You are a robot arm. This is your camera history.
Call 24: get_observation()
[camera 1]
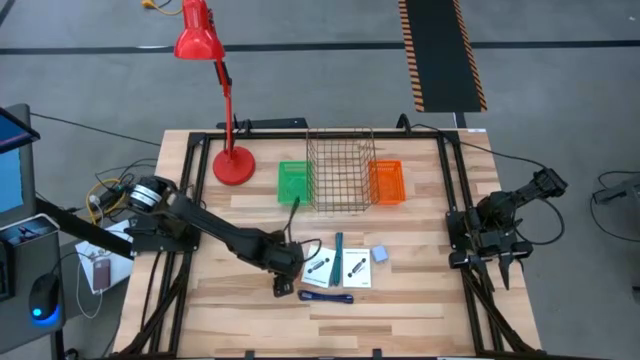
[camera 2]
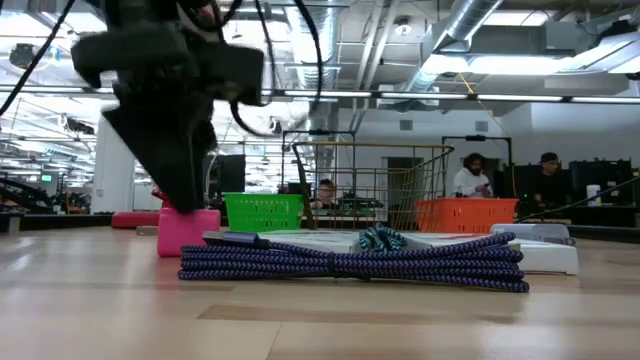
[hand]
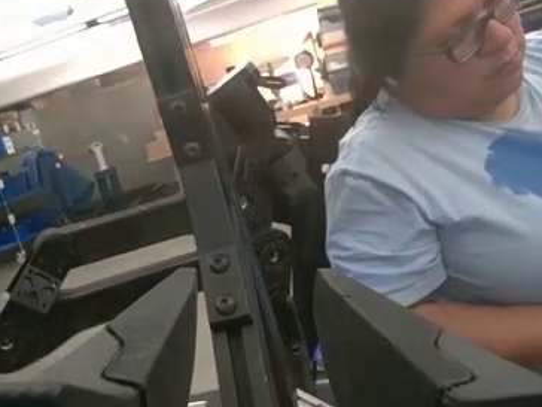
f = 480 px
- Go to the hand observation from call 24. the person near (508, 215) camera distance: 587 millimetres.
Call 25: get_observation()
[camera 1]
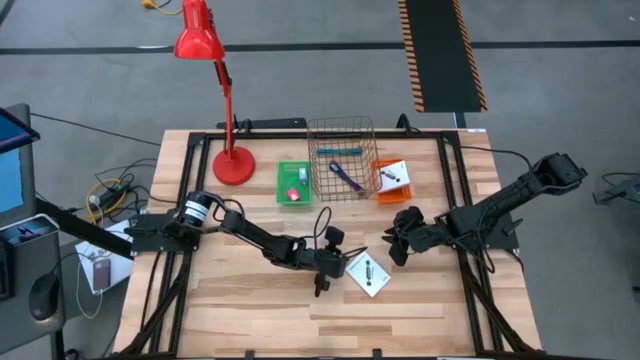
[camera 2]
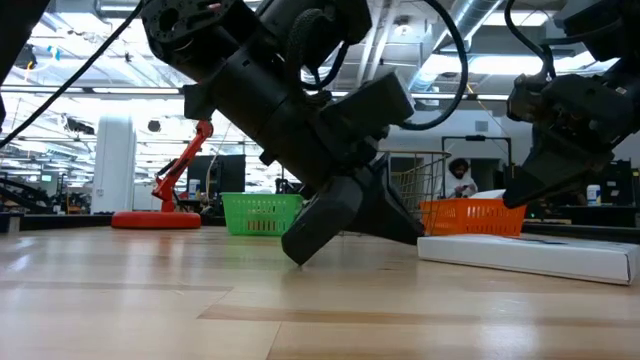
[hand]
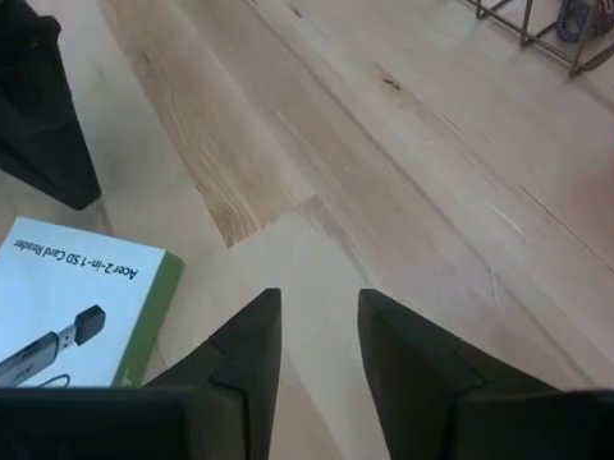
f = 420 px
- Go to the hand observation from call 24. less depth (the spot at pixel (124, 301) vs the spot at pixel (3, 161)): The spot at pixel (124, 301).
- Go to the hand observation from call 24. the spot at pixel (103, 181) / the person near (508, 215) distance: 4576 millimetres.
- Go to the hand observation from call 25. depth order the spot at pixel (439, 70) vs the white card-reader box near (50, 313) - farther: The spot at pixel (439, 70).
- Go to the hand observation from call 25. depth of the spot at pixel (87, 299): 160 millimetres.
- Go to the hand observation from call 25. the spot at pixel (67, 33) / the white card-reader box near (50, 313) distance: 202 millimetres.
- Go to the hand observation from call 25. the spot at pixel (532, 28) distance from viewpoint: 194 millimetres.
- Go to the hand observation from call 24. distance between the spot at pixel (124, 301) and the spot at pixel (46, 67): 5035 millimetres.
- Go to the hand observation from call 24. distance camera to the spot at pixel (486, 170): 605 millimetres.
